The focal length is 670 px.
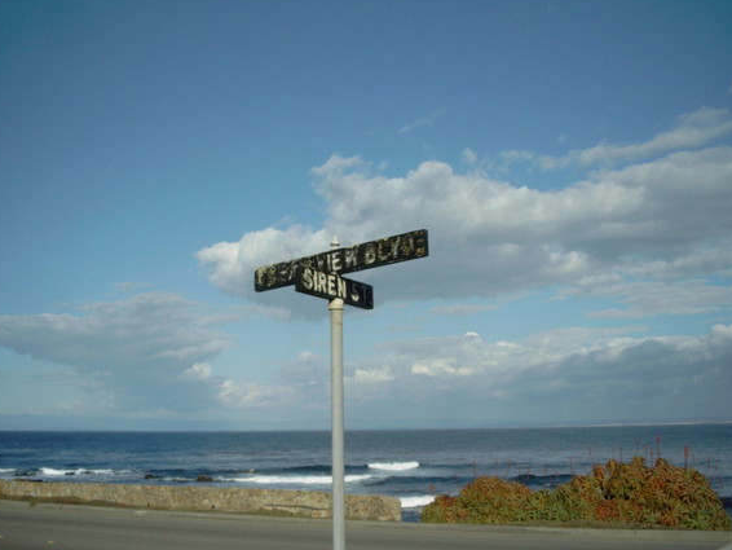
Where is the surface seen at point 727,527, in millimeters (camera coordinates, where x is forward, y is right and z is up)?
(13455, 7289, -5092)

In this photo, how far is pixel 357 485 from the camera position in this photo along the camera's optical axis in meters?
51.6

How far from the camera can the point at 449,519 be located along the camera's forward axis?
613 inches

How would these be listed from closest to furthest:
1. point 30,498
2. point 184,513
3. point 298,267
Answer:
1. point 298,267
2. point 184,513
3. point 30,498

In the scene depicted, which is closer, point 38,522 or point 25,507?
point 38,522

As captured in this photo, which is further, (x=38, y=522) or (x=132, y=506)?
(x=132, y=506)

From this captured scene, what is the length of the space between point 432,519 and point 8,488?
16.3m

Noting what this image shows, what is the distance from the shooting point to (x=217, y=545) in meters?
12.8

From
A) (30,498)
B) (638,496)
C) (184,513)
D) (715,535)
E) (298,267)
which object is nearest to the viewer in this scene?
(298,267)

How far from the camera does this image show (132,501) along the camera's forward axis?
20.7 metres

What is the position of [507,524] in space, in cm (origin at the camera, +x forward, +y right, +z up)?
(1419, 302, -533)

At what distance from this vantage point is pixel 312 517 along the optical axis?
16.9m

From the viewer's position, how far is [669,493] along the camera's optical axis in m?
14.4

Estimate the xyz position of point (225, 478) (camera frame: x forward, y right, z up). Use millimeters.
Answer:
(61717, -13068, -18920)

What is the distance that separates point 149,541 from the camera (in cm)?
1344

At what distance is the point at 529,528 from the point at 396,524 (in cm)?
309

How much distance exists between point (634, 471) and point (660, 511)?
124 cm

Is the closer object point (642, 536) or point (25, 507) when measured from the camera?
point (642, 536)

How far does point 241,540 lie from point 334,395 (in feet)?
33.2

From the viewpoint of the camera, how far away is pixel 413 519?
27.3 meters

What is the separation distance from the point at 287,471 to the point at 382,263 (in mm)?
66681

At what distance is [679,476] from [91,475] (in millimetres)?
63999

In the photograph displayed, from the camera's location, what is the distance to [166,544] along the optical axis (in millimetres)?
13075
